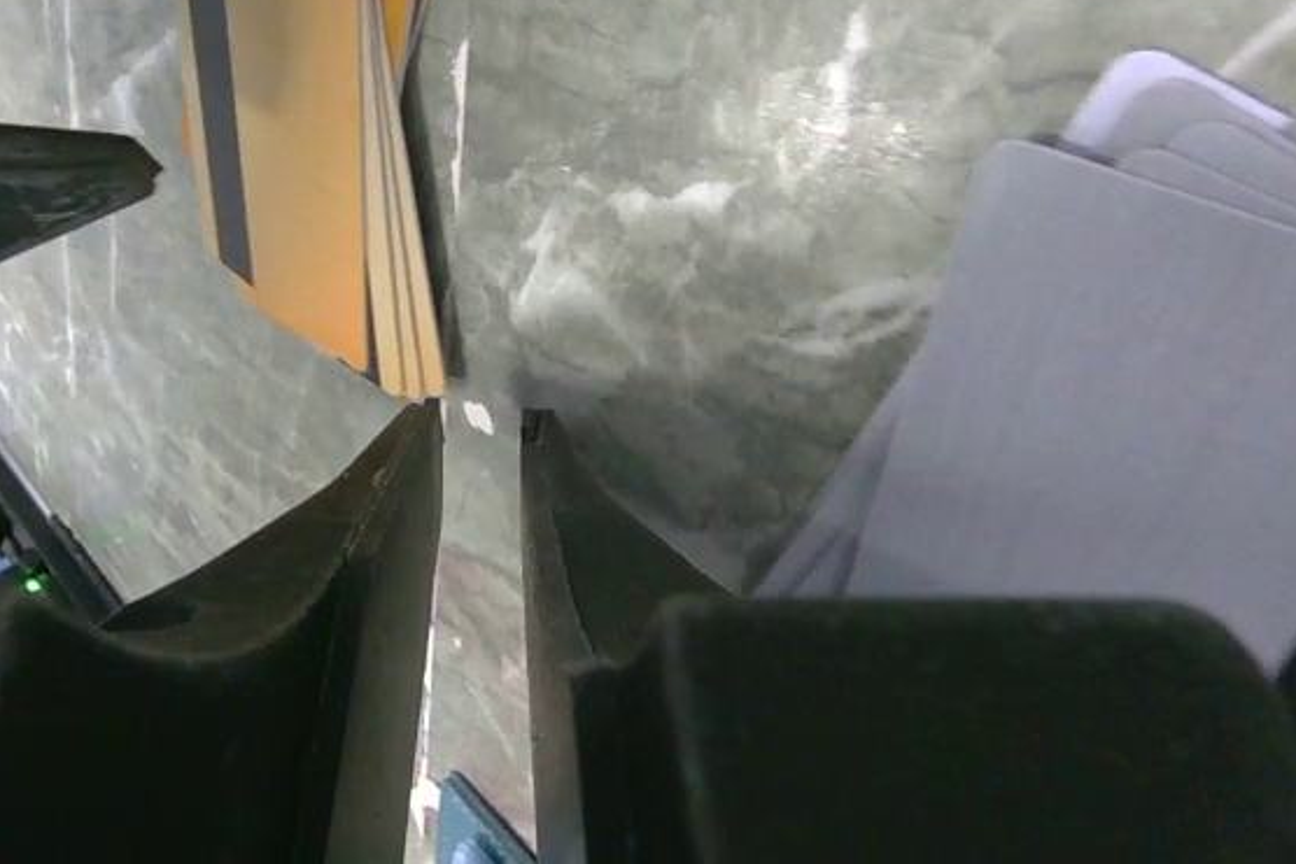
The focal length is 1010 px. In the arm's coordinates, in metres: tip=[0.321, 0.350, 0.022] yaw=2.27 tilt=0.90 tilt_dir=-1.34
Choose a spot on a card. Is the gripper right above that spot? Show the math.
Card: pixel (1187, 385)
Going straight down, the gripper lands at: (518, 406)
Error right in the picture ≈ 0.080 m
Error up in the picture ≈ 0.044 m
Picture right, in the arm's axes = (cos(yaw), sin(yaw)) = (cos(2.27), sin(2.27)) = (-0.644, 0.765)
Picture up, in the arm's axes = (-sin(yaw), cos(yaw)) = (-0.765, -0.644)
Move = error right · picture right + error up · picture up = 0.080 · (-0.644, 0.765) + 0.044 · (-0.765, -0.644) = (-0.085, 0.033) m
New position = tip + move = (0.321, 0.350) + (-0.085, 0.033) = (0.236, 0.383) m
Length of the move = √((-0.085)² + 0.033²) = 0.091 m
Lined up (within 0.02 m)? 0.091 ≥ 0.02, so no
